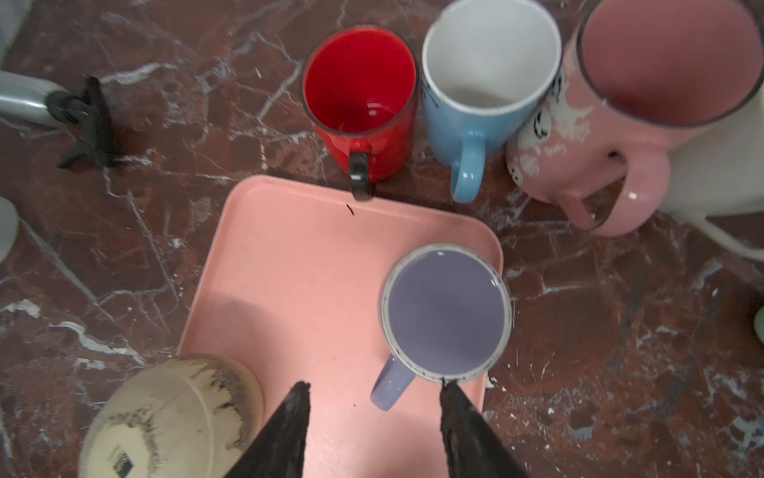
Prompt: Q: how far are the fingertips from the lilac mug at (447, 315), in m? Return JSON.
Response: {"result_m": 0.077}

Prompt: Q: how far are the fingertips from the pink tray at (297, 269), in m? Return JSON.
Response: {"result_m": 0.184}

